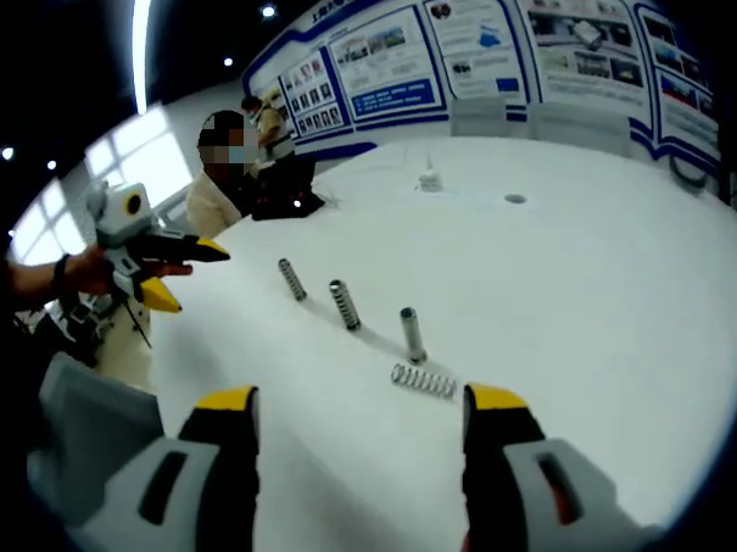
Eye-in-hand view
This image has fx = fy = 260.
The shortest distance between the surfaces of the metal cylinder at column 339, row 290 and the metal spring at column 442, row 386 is 6 cm.
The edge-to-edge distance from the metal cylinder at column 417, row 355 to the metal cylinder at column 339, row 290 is 7 cm.
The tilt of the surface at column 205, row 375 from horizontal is 0 deg.
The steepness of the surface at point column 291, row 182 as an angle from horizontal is 58 deg.
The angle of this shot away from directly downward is 54 deg.
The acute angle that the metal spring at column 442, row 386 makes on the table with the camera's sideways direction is 29 deg.
